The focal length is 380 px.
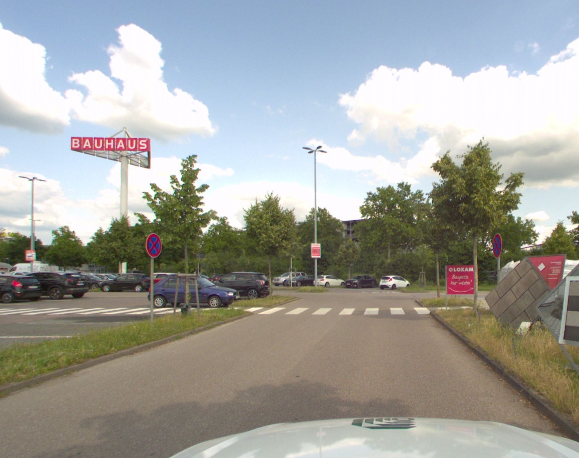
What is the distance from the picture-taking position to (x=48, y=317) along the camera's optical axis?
50.9 ft

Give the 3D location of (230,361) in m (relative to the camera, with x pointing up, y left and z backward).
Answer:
(-2.25, 0.97, -6.78)

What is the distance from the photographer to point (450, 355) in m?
6.24

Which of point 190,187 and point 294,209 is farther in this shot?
point 294,209

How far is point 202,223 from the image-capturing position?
42.2ft

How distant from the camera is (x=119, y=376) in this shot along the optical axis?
625 cm

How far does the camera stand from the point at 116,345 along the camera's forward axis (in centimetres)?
808

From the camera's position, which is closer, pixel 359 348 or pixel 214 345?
pixel 359 348

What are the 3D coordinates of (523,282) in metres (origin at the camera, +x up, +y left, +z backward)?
(-1.01, -4.67, -6.81)

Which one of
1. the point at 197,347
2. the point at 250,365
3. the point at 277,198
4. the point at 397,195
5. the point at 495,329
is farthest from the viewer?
the point at 397,195

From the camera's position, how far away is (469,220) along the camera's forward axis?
34.6 feet

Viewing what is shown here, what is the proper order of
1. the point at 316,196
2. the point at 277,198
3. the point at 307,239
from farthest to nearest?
1. the point at 307,239
2. the point at 316,196
3. the point at 277,198

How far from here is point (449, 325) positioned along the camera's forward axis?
9310 mm

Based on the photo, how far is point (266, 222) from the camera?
2018 centimetres

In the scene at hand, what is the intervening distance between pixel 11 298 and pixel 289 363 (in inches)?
858

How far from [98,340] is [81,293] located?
66.7 feet

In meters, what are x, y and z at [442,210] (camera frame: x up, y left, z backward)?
(0.56, -4.42, -10.55)

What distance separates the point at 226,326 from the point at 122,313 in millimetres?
6426

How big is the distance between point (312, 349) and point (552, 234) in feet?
100

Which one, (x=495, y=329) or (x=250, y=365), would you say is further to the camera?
(x=495, y=329)

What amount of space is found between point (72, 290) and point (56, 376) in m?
21.4

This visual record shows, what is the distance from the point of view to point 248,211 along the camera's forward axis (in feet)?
70.0

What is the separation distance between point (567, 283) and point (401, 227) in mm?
52123
